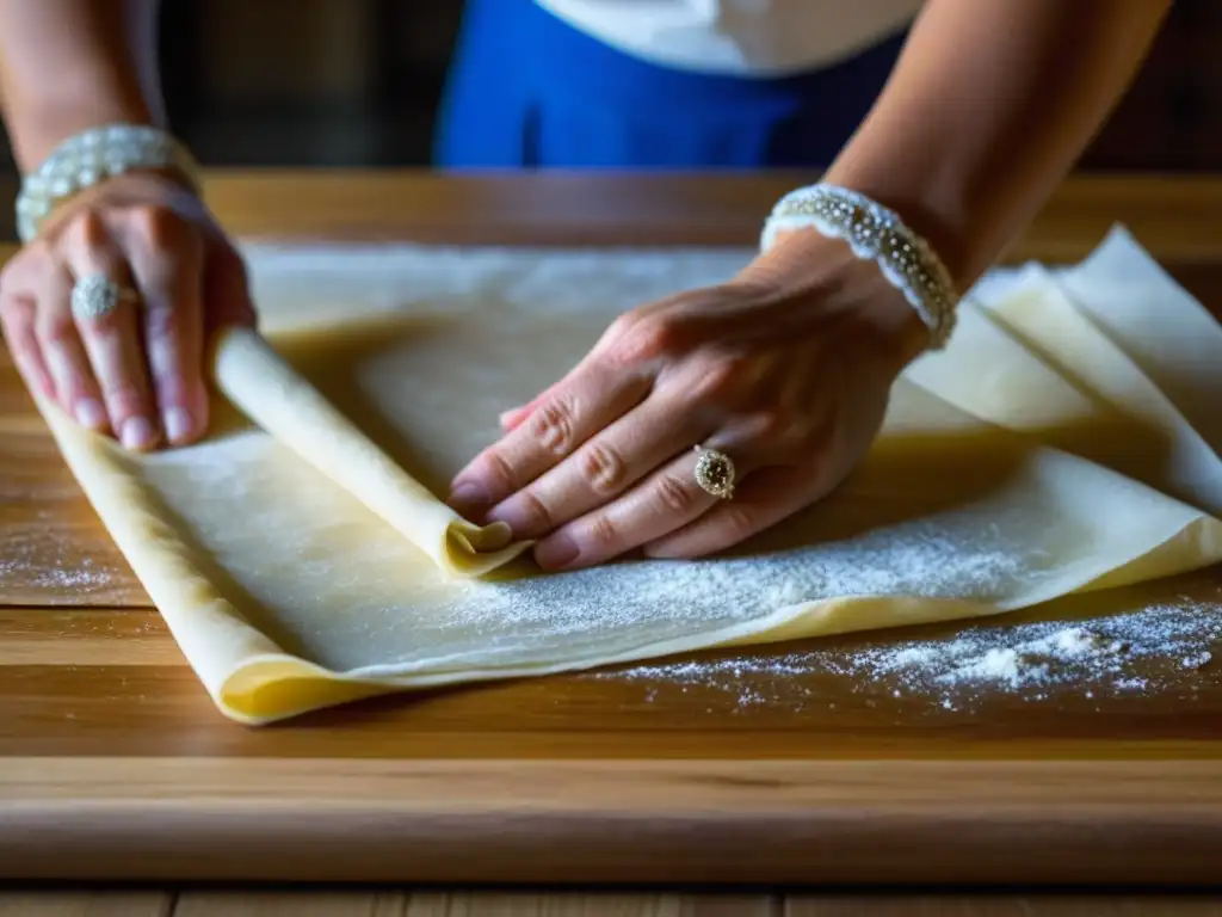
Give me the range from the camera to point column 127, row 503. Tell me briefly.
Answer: It's about 0.661 m away.
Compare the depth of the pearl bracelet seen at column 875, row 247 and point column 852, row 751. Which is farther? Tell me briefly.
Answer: The pearl bracelet seen at column 875, row 247.
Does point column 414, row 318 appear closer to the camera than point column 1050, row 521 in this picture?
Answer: Nope
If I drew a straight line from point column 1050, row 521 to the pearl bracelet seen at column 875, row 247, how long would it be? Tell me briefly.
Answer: That's roughly 0.101 m.
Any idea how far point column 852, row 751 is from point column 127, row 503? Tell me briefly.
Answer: Straight line: 0.244 m.
